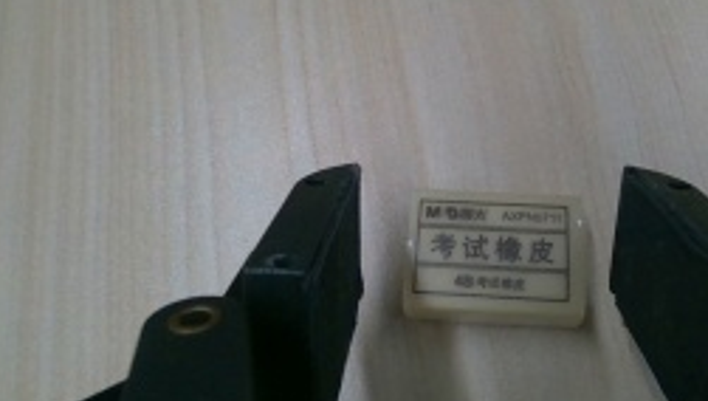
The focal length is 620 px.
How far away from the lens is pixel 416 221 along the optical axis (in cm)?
11.3

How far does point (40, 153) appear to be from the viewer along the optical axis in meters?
0.147

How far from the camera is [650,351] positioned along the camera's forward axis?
8.4 centimetres

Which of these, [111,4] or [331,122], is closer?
[331,122]

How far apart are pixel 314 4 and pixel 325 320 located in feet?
0.308

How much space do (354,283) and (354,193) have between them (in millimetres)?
21

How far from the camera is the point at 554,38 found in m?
0.134

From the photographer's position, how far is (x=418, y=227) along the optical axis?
0.368ft

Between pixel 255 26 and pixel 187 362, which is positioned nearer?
pixel 187 362

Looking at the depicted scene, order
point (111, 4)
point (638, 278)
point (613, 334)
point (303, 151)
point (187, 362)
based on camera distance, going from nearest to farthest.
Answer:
point (187, 362), point (638, 278), point (613, 334), point (303, 151), point (111, 4)

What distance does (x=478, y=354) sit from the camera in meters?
0.116

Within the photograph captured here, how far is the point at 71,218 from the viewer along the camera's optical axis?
14.0 centimetres

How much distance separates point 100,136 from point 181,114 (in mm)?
19

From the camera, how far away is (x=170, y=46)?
15.1cm

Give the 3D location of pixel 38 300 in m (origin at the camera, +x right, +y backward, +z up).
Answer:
(-0.064, -0.135, -0.020)

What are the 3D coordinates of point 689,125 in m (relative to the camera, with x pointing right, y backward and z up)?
(0.071, -0.122, 0.016)

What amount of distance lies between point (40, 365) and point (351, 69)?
8.8cm

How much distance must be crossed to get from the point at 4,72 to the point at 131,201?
51 mm

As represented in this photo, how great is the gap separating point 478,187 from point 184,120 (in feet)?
0.223

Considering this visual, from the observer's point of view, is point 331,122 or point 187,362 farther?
point 331,122

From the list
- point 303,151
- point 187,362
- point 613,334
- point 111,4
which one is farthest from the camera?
point 111,4

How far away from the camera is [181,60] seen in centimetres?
14.9

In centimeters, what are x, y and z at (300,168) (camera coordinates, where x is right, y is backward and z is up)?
(-1.1, -13.5, 0.7)
